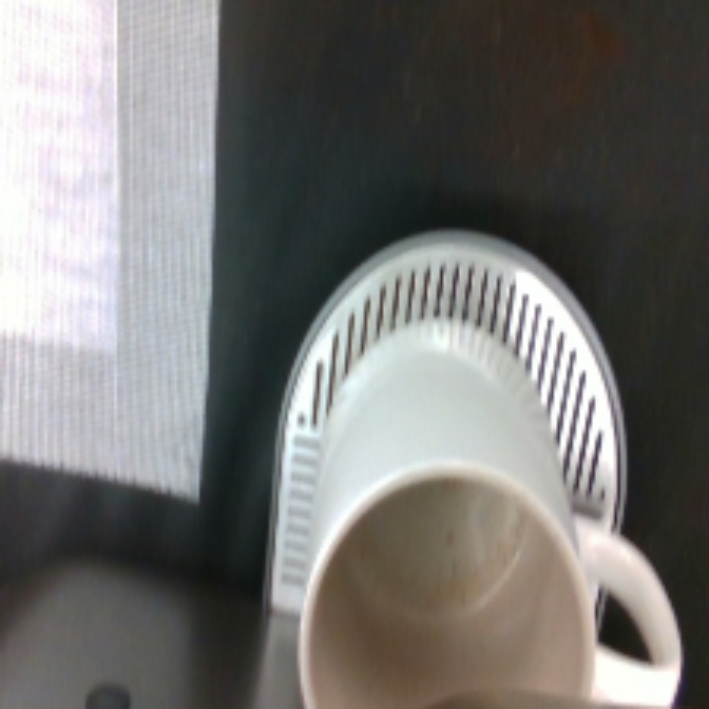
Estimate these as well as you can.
**Question:** Distance of the spot at pixel (606, 52) from the lens (m)? Round it. Tell me briefly.
**Answer:** That's 0.31 m.

**Question:** Distance of the spot at pixel (460, 564) from the lens (m)? Round it. Tell me briefly.
**Answer:** That's 0.33 m.

**Question:** Distance of the spot at pixel (558, 571) from the lens (m)? Round it. Tell me briefly.
**Answer:** That's 0.27 m.

**Question:** Distance of the spot at pixel (58, 248) from the lens (m)? Round it. Tell me briefly.
**Answer:** That's 0.35 m.

